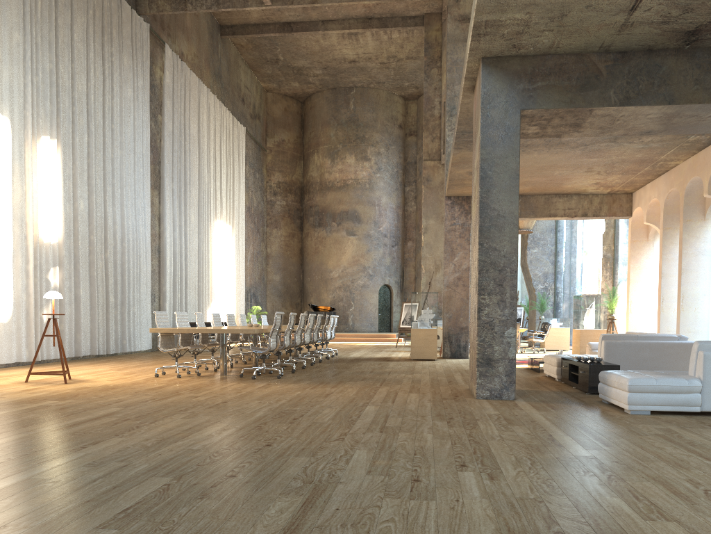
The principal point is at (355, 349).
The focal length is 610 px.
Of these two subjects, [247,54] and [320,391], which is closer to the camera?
[320,391]

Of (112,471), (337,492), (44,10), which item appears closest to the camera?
(337,492)

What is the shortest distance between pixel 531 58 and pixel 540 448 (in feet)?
15.4

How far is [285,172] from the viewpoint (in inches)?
1151

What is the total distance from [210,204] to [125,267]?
670 centimetres

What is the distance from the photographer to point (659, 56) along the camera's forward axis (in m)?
6.63

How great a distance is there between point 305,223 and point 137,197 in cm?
1451

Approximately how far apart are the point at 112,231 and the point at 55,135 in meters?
2.72

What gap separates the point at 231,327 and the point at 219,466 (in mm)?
6638

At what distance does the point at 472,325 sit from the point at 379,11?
57.8ft

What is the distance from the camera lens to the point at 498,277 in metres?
6.94

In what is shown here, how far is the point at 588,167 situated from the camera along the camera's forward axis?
11.7m

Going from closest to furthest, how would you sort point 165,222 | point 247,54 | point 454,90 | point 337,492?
point 337,492
point 454,90
point 165,222
point 247,54

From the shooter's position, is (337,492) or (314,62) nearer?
(337,492)

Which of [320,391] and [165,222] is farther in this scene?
[165,222]

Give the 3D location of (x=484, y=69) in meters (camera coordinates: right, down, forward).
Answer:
(1.45, -3.14, 6.85)

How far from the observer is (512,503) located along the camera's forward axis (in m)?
3.00

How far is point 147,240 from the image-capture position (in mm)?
16218

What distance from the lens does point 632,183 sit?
42.6 ft

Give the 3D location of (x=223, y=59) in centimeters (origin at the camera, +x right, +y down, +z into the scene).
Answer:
(-488, -1074, 2262)

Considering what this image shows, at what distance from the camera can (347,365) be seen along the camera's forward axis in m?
12.2

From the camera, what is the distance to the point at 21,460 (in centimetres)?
384

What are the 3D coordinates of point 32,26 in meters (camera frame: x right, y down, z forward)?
(-6.04, -6.05, 11.42)
